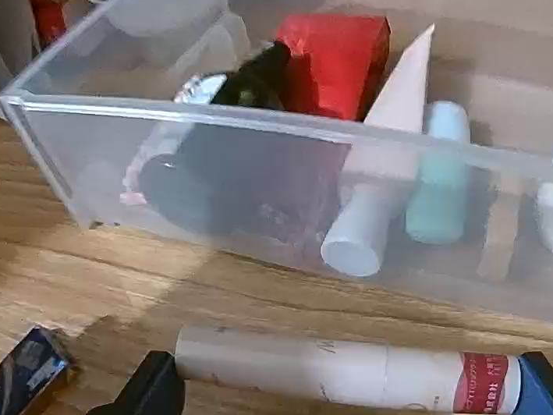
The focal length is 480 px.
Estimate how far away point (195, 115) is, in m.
0.124
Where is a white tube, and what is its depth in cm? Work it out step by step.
Pixel: (344, 369)
Edge pixels: (345, 404), (351, 341)
Size in the image = sqrt((351 - 345)^2 + (404 - 341)^2) = 63 px
Actual size ≈ 1.5 cm
Depth = focal length * actual size / size in the image = 480 * 1.5 / 63 = 11.4 cm
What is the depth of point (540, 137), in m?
0.217
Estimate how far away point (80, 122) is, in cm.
14.0
